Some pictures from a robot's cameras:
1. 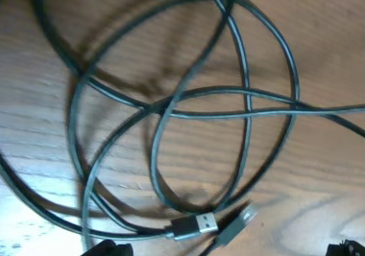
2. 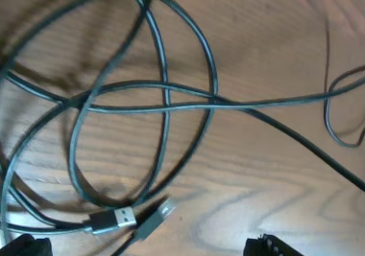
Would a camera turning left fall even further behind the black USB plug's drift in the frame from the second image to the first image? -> yes
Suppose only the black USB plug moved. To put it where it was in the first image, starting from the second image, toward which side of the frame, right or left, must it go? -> right
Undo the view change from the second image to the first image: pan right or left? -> right
